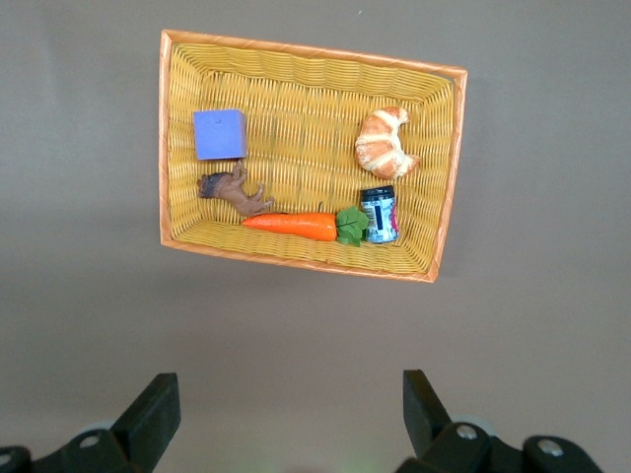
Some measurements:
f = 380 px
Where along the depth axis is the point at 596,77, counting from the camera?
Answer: Maybe 528 mm.
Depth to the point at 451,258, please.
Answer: The camera is 581 mm from the point at 451,258.
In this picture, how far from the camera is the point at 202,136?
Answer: The point at 202,136 sits about 500 mm away.
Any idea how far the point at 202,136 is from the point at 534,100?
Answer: Around 465 mm.
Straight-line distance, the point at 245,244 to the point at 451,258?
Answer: Approximately 308 mm.
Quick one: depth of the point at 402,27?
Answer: The depth is 525 mm.
